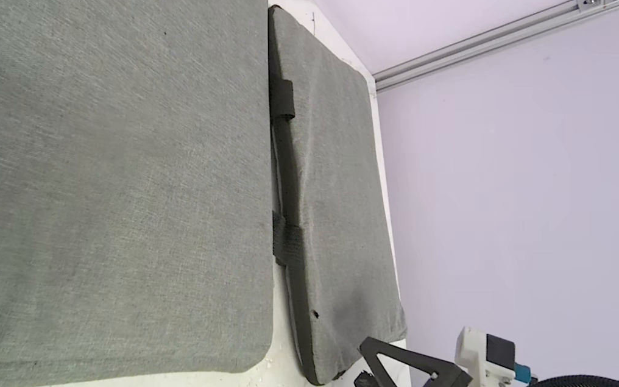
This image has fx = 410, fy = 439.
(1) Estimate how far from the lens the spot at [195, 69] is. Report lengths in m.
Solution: 0.287 m
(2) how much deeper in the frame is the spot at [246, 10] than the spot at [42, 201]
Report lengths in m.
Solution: 0.215 m
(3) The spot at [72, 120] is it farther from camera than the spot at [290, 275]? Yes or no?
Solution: No
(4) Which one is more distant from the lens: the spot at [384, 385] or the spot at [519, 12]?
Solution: The spot at [519, 12]
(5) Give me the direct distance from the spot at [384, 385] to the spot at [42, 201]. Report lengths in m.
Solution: 0.342 m
